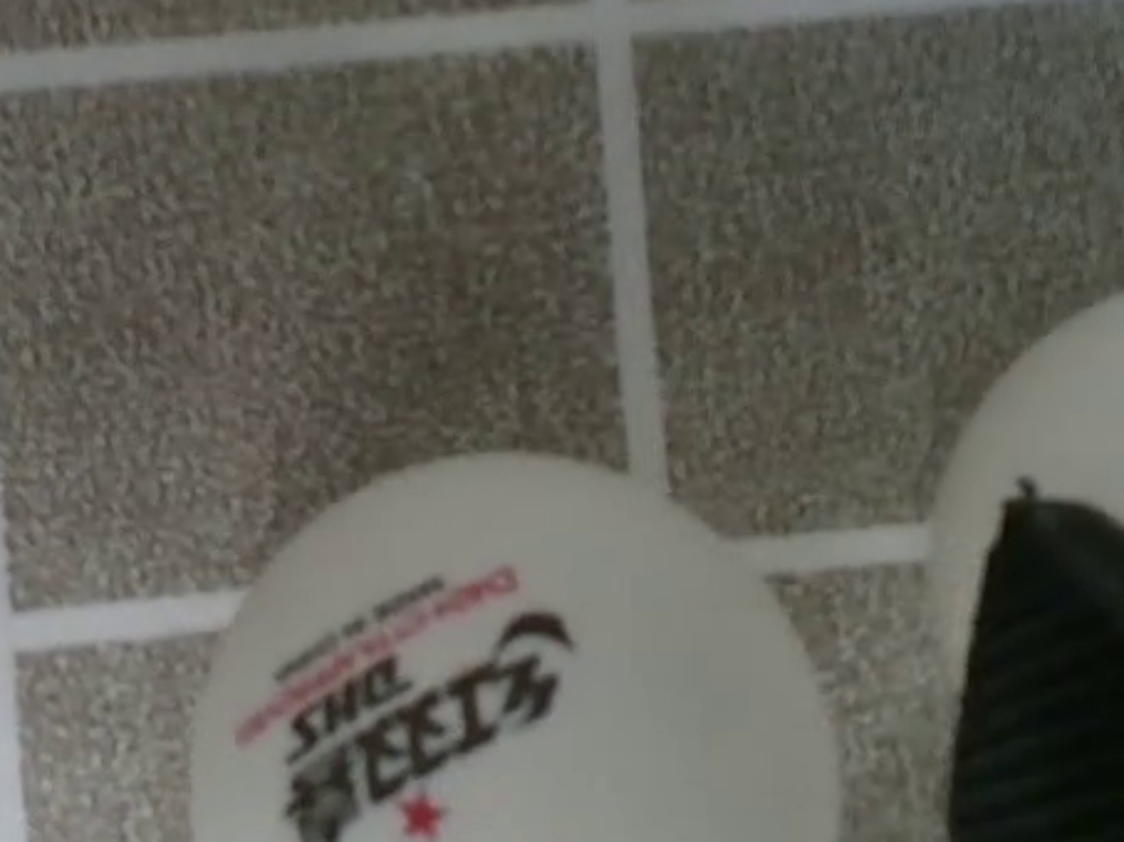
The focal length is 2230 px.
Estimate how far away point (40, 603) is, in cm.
15.6
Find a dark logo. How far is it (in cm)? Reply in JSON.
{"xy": [384, 729], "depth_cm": 12.5}
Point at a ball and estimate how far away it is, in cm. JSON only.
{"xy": [518, 773], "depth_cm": 12.3}
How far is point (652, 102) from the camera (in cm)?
15.8
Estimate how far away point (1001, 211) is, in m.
0.16
